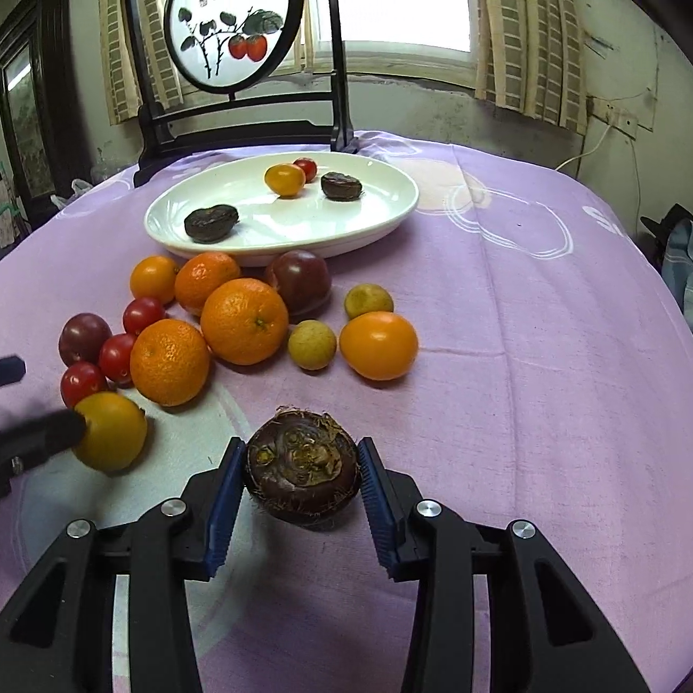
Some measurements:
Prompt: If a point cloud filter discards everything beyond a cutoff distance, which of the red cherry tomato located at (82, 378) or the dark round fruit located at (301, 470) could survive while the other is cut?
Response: the dark round fruit

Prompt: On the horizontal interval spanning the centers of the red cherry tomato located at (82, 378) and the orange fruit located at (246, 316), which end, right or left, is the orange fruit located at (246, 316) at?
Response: right

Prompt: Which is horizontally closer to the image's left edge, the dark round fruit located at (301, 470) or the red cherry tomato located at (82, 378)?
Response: the red cherry tomato

